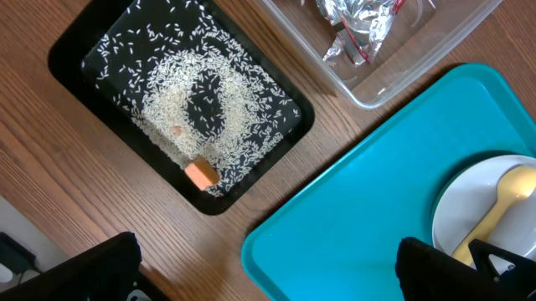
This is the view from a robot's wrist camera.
how far forward must the claw go to be level with the orange cube at pixel (202, 174)
Tell me briefly.
Roughly 20.7 centimeters ahead of the tips.

The orange cube at pixel (202, 174) on the left side of the tool?
Yes

